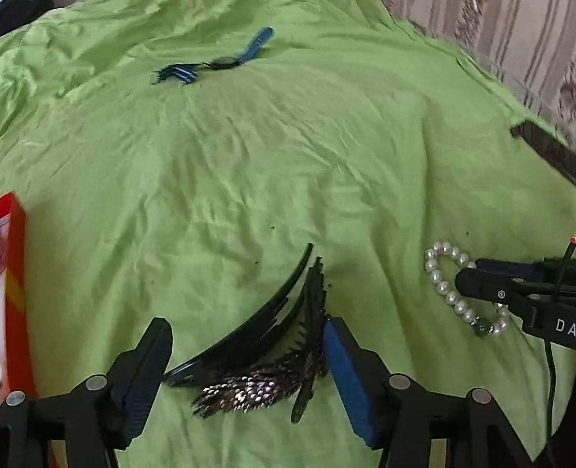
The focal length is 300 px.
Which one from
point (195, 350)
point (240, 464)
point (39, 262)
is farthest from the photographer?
point (39, 262)

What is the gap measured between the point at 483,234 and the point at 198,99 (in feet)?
1.132

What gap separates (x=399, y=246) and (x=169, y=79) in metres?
0.389

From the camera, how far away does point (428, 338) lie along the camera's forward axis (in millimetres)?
156

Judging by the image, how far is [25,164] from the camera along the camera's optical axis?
0.263 metres

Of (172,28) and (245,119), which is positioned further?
(172,28)

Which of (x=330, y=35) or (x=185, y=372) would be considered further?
(x=330, y=35)

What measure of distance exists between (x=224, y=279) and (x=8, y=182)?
12.81 inches

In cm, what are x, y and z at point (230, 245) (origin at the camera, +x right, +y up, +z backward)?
(-4.0, -0.8, -20.2)

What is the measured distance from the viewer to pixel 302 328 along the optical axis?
0.159 metres

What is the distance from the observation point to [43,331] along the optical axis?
0.474ft

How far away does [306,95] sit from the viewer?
1.133ft

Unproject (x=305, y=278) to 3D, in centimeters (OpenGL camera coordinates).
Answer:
(1.1, -2.6, -17.2)

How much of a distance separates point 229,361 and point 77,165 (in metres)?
0.269

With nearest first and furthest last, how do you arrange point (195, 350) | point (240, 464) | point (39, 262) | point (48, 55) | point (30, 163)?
point (240, 464), point (195, 350), point (39, 262), point (30, 163), point (48, 55)

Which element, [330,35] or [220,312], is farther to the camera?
[330,35]

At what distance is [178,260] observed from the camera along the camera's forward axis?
191 millimetres

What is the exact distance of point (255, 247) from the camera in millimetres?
203

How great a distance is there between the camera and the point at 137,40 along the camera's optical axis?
403mm

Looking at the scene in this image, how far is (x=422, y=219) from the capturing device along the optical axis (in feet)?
0.701

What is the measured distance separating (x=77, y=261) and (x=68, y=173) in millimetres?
131

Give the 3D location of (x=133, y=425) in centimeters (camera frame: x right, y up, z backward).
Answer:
(-4.1, -5.3, -6.1)

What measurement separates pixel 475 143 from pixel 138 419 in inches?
15.38
